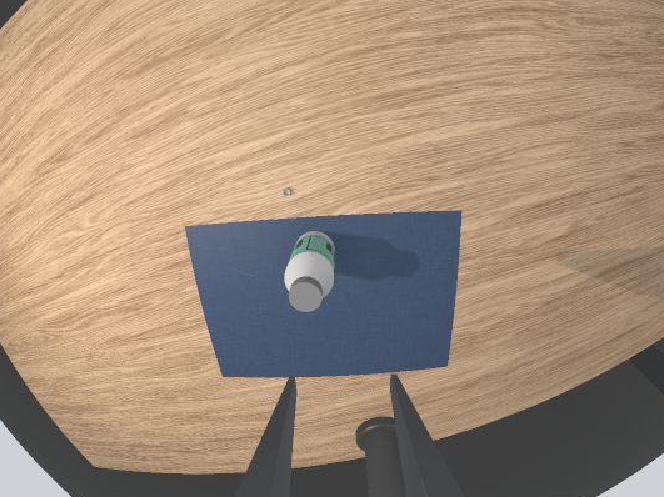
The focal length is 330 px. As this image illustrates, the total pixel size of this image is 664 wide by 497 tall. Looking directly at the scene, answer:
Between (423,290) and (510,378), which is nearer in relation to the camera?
(423,290)

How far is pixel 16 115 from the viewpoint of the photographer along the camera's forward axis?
0.349 metres

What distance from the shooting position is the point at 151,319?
456 mm

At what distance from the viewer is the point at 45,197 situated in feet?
1.298

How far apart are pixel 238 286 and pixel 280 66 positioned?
0.283m

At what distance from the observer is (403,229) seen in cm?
40.3

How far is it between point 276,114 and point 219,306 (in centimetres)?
26.7

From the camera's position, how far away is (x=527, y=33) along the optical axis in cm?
31.2

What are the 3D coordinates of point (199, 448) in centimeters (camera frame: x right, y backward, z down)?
(-27.9, -55.9, 40.6)

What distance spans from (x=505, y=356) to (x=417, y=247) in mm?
254

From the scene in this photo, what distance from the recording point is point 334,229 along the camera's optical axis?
1.330 ft

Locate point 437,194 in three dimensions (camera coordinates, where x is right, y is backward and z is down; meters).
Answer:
(0.128, -0.388, -0.067)

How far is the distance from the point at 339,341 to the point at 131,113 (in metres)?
0.426

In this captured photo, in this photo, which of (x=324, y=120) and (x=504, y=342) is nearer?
(x=324, y=120)

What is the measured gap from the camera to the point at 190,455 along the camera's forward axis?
0.569m

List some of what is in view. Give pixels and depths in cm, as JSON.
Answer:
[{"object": "bottle", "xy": [310, 271], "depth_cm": 30.8}]

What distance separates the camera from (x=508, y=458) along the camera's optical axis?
188.9 cm
